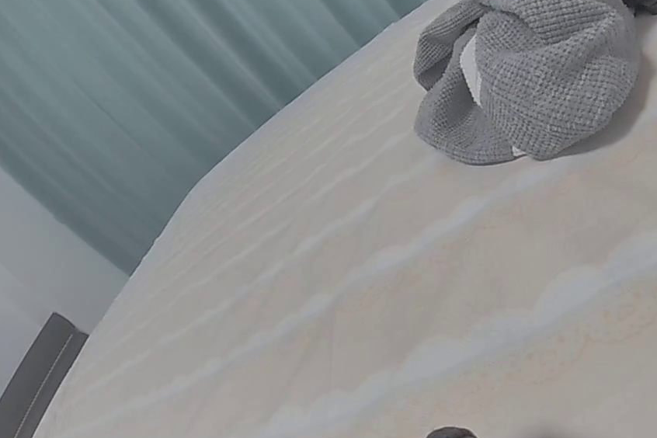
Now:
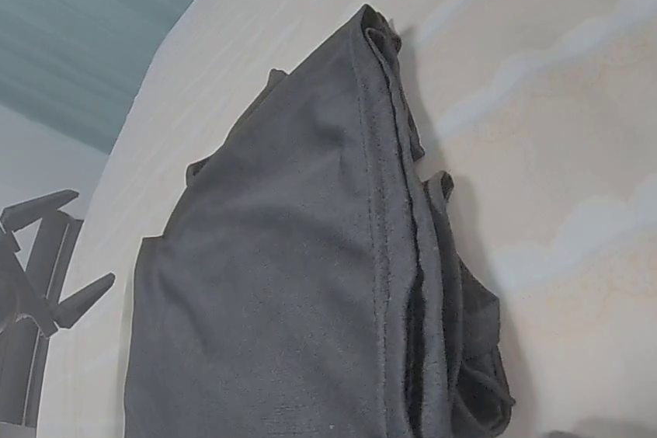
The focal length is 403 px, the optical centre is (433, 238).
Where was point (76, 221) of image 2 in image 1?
[76, 339]
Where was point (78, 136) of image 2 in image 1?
[102, 248]
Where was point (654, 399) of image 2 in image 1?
out of view
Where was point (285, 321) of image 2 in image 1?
out of view
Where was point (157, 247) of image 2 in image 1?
out of view
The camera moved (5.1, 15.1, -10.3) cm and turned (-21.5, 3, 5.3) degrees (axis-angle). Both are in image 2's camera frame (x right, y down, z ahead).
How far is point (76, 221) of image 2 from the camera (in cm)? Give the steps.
Match in image 1: (76, 339)
Lens distortion: too large to triangulate
Depth ~ 186.3 cm
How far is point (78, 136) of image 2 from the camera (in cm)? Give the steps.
Match in image 1: (102, 248)
Lens distortion: too large to triangulate
Depth ~ 189.7 cm
